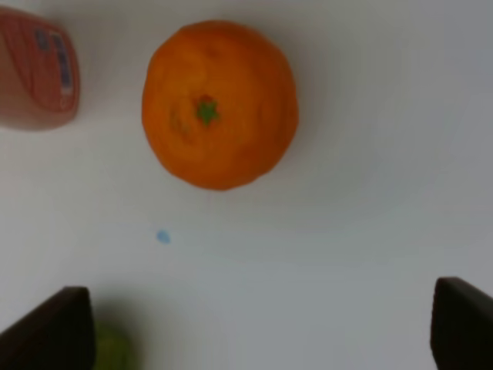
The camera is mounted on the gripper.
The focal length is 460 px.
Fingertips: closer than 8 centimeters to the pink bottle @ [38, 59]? Nope
